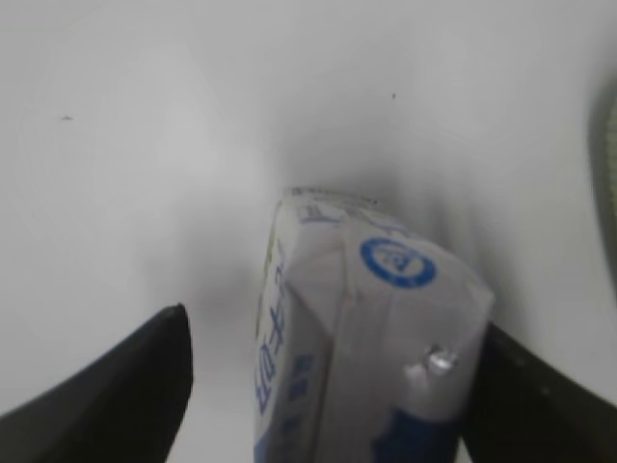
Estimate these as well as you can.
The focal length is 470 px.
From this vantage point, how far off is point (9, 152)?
18.1 centimetres.
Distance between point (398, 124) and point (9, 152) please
14.9 centimetres.
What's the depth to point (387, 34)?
18.1 centimetres.
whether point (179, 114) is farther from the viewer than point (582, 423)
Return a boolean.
True
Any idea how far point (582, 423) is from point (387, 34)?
14.9 centimetres.
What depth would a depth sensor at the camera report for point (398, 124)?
18.6 centimetres.
